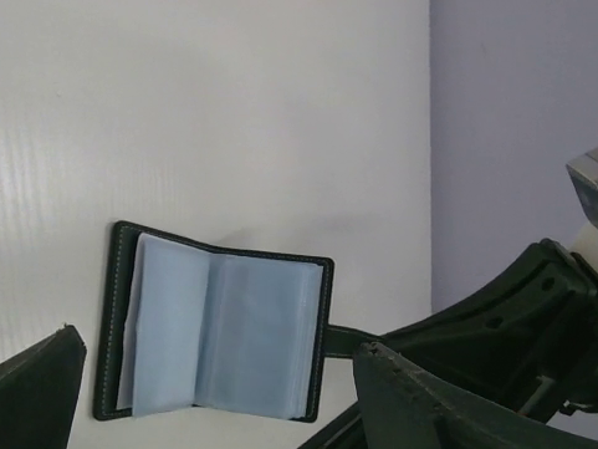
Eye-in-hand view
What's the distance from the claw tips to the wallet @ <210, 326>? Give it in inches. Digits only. 6.0
